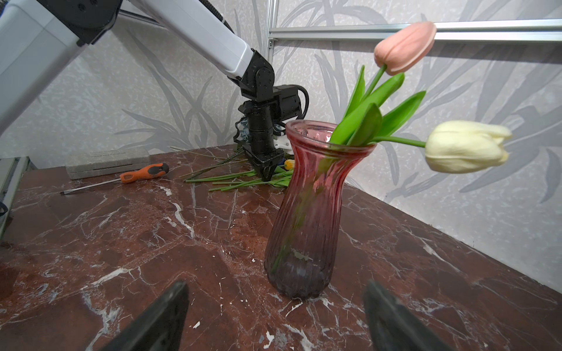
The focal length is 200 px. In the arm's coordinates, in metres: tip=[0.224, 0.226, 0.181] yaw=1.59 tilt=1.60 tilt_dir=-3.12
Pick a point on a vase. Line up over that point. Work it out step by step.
Vase: at (306, 212)
Going straight down, the gripper lands: below the image
Error right in the image: about 0.046 m
Error up in the image: about 0.124 m
Image right, in the arm's axes = (cos(yaw), sin(yaw)) = (cos(1.59), sin(1.59)) = (-0.019, 1.000)
Image up, in the arm's axes = (-sin(yaw), cos(yaw)) = (-1.000, -0.019)
Move = error right * image right + error up * image up = 0.046 * (-0.019, 1.000) + 0.124 * (-1.000, -0.019) = (-0.125, 0.044) m
Target = tip + move = (0.224, 0.226) + (-0.125, 0.044) = (0.099, 0.270) m
Length of the move = sqrt((-0.125)^2 + 0.044^2) = 0.133 m
Lined up already (within 0.02 m)? 0.133 >= 0.02, so no
